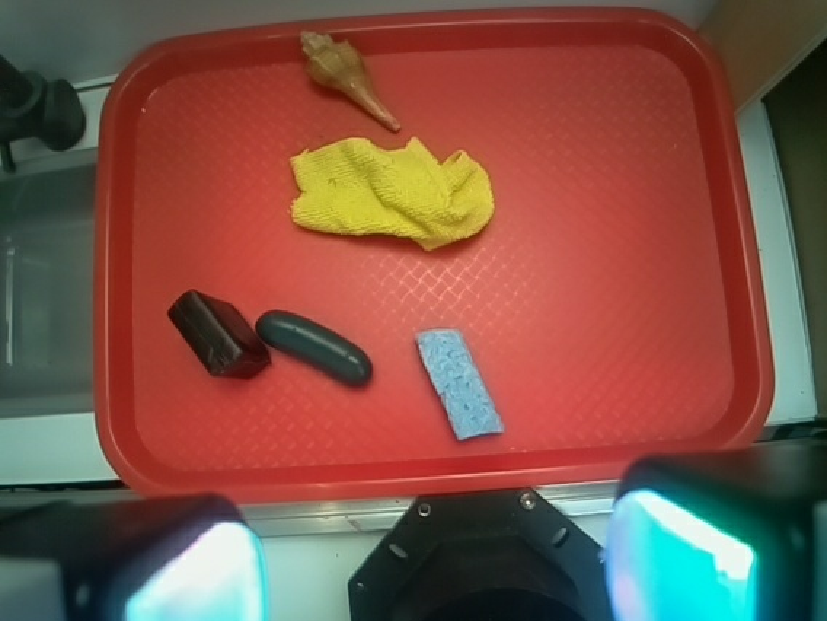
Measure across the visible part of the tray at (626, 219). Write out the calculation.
Physical size ~ 40.0 cm
Edges: (94, 278), (754, 230)
Apparent size = sqrt((754 - 94)**2 + (278 - 230)**2) = 662 px
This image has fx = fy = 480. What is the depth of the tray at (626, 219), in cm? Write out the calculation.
Depth = focal length * physical size / apparent size = 480 * 40.0 / 662 = 29.0 cm
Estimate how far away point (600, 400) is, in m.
0.284
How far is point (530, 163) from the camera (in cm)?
29.5
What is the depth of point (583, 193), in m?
0.294
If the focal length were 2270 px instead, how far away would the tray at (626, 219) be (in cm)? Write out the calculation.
Depth = focal length * physical size / apparent size = 2270 * 40.0 / 662 = 137.2 cm
